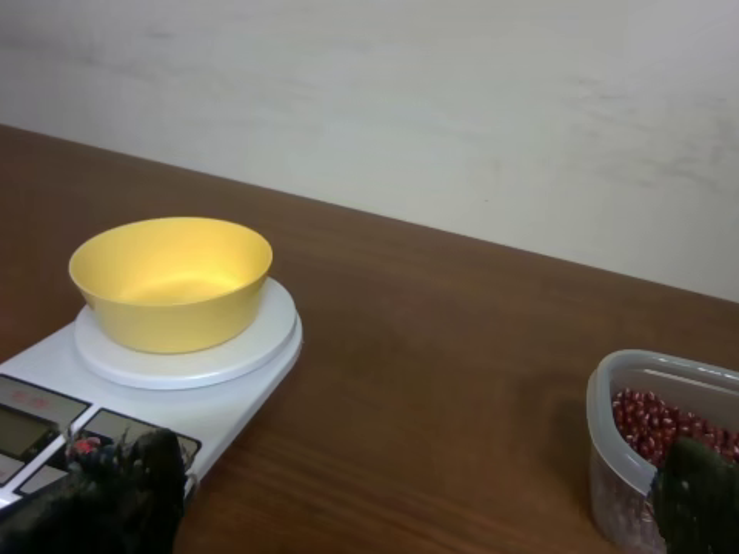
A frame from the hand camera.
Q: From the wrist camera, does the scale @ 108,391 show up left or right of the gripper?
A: left
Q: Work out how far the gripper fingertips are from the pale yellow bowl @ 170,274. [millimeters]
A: 335 mm
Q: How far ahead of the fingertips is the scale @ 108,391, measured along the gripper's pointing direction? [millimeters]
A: 167 mm
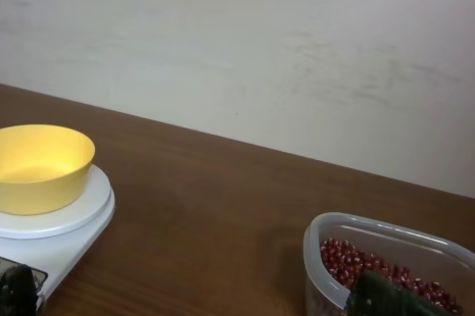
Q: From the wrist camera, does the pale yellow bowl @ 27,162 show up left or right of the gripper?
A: left
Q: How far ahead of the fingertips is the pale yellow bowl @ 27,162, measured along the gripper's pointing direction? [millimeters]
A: 263 mm
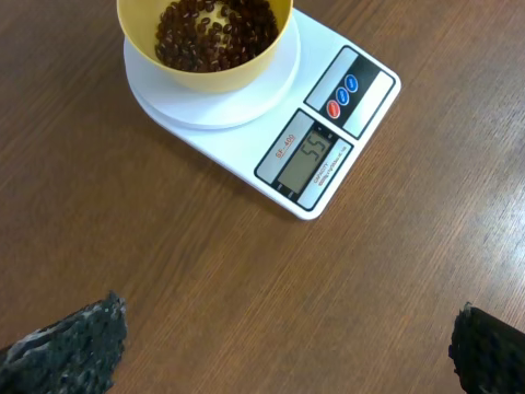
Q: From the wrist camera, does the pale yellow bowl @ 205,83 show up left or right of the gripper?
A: left
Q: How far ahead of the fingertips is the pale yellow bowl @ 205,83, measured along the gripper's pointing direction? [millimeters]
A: 173 mm
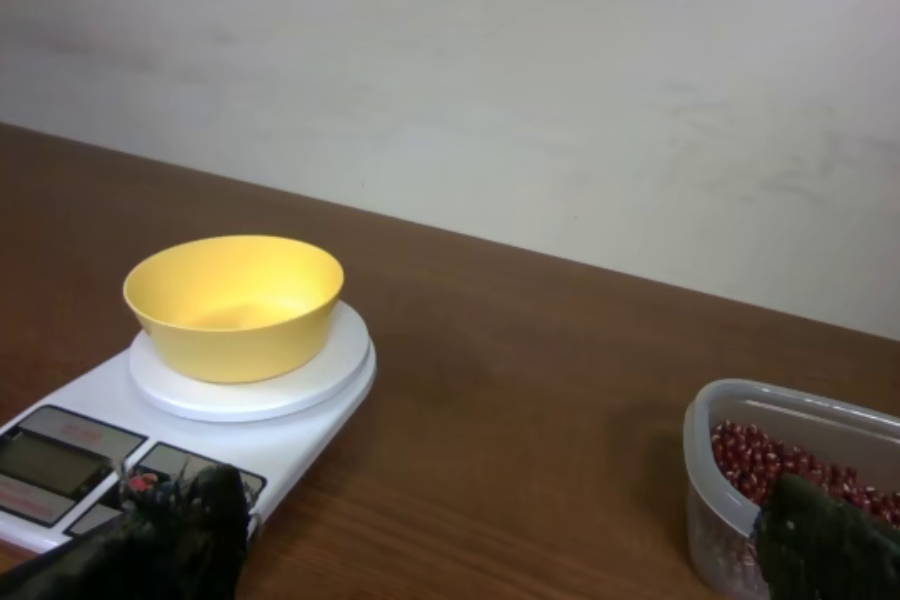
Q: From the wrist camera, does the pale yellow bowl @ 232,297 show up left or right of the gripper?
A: left
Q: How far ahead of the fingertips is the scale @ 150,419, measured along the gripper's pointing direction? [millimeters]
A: 170 mm
